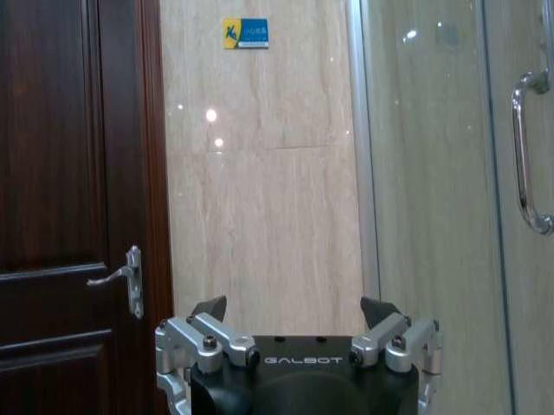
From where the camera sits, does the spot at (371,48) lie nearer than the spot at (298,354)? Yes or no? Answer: No
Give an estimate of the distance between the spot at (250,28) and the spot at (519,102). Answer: 59.8 cm
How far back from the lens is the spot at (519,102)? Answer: 40.0 cm
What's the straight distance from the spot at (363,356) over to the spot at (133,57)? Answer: 86.9 cm
